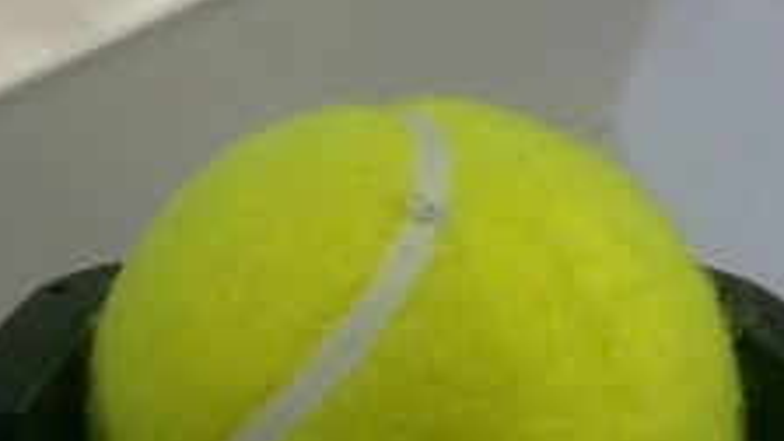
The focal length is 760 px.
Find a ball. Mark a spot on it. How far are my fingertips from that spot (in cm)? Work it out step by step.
Where the fingertips would meet: at (394, 372), depth: about 11.2 cm
Ball: at (414, 400), depth: about 6.2 cm
Ahead = object depth - fingertip depth = 6.2 - 11.2 = -5.0 cm
Right of the fingertips: about -0.2 cm
Down from the fingertips: about -0.1 cm
Straight-line distance = sqrt(ahead^2 + right^2 + down^2) = sqrt((-5.0)^2 + (-0.2)^2 + (-0.1)^2) = 5.0 cm
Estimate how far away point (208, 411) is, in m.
0.067
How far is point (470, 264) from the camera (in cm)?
6.4
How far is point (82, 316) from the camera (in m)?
0.090
